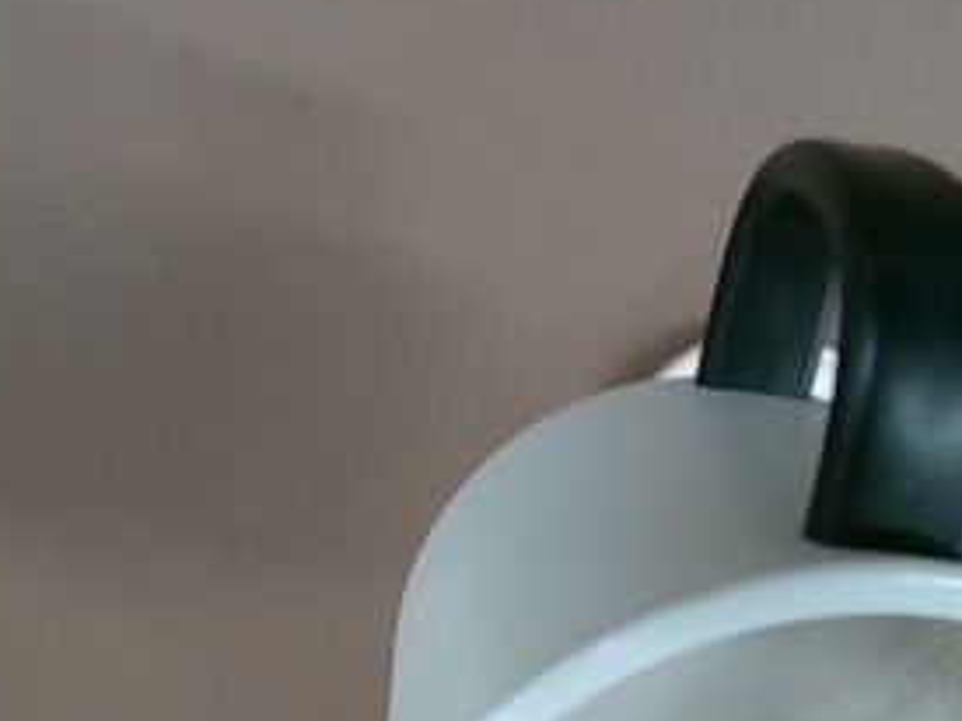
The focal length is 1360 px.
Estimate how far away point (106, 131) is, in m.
0.33
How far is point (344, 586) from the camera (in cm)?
36.1
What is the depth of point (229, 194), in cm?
33.7
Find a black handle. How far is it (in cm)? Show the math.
Pixel: (872, 229)
Edges: (820, 540), (898, 152)
Size in pixels = √((898 - 820)² + (540 - 152)²) = 396 px
Physical size ≈ 3.7 cm
Depth = focal length × physical size / size in pixels = 1360 × 3.7 / 396 = 12.7 cm
